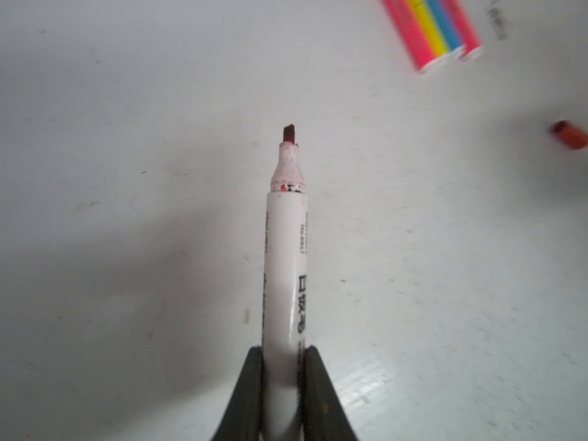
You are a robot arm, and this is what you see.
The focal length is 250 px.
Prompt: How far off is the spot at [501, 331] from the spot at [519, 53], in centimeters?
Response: 31 cm

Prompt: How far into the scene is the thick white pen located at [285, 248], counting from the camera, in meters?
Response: 0.08 m

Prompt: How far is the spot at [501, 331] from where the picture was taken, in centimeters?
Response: 21 cm

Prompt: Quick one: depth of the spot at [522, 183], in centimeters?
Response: 26 cm

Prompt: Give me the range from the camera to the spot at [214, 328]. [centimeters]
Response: 14 cm

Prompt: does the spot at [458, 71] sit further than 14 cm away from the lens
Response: yes

